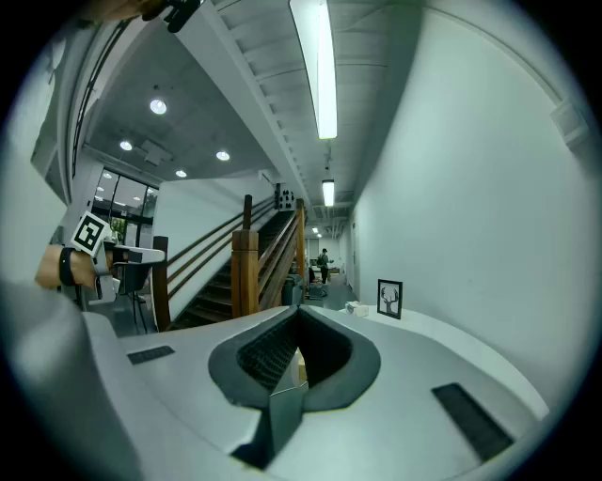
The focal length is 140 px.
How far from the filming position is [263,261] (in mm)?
1353

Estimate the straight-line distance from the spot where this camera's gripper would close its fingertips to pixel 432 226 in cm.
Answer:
94.0

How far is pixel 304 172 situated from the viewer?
8.050 feet

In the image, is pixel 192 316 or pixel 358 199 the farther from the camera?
pixel 358 199

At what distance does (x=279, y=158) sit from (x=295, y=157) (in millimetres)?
397

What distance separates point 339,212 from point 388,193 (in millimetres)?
3094

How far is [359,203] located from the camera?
8.496 feet

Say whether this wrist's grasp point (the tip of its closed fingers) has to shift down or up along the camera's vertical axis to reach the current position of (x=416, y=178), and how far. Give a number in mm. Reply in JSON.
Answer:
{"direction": "up", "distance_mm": 463}

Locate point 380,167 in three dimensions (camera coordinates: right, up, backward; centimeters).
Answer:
(88.3, 79.8, -136.2)

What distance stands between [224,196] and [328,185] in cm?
209.7

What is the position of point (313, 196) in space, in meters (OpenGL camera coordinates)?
(0.333, 1.095, -3.543)

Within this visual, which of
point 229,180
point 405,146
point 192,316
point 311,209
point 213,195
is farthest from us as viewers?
point 311,209

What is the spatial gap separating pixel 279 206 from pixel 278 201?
0.194 m

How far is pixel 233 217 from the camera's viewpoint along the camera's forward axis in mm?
2973

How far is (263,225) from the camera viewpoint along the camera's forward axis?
4295 millimetres

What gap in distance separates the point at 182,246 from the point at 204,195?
990mm

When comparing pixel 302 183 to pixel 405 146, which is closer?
pixel 405 146

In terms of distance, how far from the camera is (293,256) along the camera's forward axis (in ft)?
9.045

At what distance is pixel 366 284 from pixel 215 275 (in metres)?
2.605

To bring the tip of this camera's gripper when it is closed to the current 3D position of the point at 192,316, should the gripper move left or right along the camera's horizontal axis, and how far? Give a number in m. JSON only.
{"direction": "left", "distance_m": 1.512}

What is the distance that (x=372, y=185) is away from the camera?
1.712 metres

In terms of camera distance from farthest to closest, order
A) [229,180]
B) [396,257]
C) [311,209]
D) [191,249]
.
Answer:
[311,209] > [229,180] > [191,249] > [396,257]

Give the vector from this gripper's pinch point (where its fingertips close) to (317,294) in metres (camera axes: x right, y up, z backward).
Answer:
(0.395, -1.218, -3.053)

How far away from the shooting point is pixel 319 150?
188.0 cm

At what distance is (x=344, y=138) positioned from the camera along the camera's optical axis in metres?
1.590

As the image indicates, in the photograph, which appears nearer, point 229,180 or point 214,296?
point 214,296

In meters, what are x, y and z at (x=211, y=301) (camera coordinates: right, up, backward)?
(-1.314, -0.906, -1.804)
